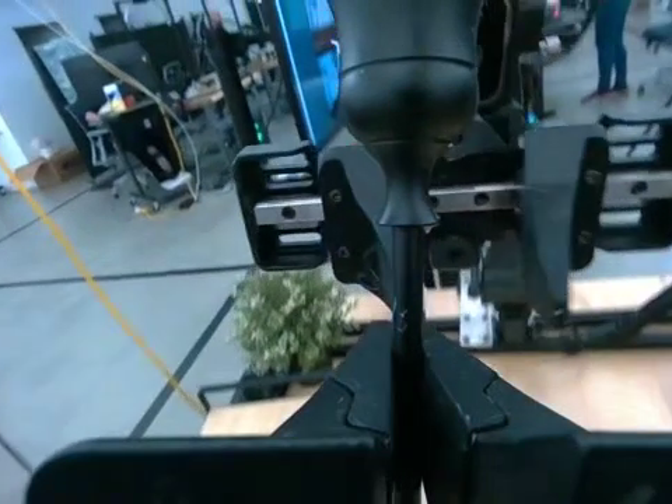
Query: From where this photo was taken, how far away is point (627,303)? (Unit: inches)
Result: 28.2
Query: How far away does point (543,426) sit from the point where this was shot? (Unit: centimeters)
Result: 5.8
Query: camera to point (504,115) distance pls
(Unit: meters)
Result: 0.182
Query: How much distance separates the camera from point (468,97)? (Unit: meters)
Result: 0.080
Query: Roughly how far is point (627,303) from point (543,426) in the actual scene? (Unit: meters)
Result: 0.798
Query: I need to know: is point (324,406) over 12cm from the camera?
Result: nope
